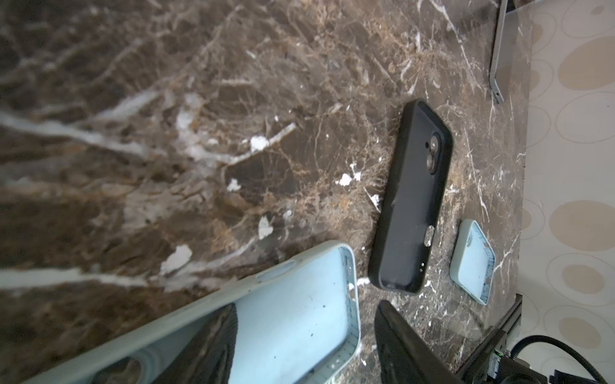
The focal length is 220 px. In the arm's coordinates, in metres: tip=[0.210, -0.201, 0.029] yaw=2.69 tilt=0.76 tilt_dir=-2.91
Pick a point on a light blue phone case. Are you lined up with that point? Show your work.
Light blue phone case: pixel (292, 299)
Going straight down, the gripper lands at: (277, 295)
Gap right in the image ≈ 0.009 m
Gap up in the image ≈ -0.005 m
Image right, in the arm's axes = (cos(yaw), sin(yaw)) = (cos(2.69), sin(2.69)) = (-0.900, 0.436)
Image up, in the arm's axes = (-sin(yaw), cos(yaw)) = (-0.436, -0.900)
Move = gap right × image right + gap up × image up = 0.009 × (-0.900, 0.436) + (-0.005) × (-0.436, -0.900) = (-0.006, 0.008) m
Target = tip + move = (0.210, -0.201) + (-0.006, 0.008) = (0.204, -0.193) m
Distance to move = √((-0.006)² + 0.008²) = 0.010 m
Lined up (within 0.02 m)? 0.010 < 0.02, so yes
